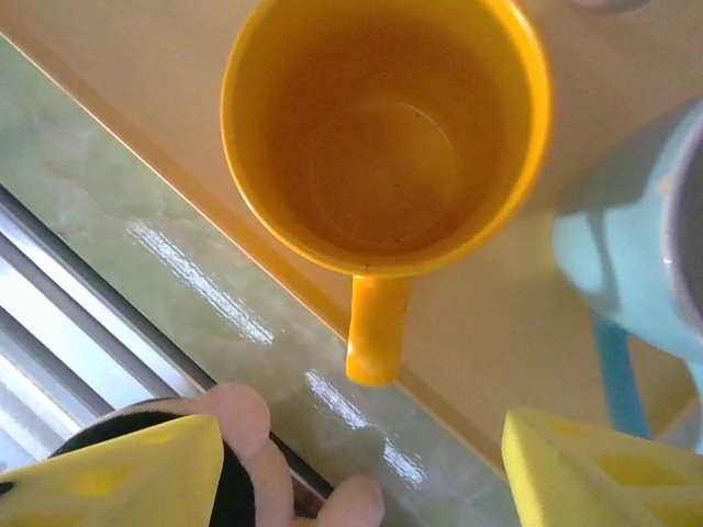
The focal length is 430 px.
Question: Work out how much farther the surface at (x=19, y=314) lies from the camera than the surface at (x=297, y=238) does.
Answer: 11.5 cm

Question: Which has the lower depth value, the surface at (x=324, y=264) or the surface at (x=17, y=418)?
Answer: the surface at (x=324, y=264)

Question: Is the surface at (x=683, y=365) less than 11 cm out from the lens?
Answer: no

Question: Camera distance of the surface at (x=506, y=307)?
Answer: 19.7 cm

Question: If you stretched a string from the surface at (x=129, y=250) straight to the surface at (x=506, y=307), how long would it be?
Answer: 18.7 cm

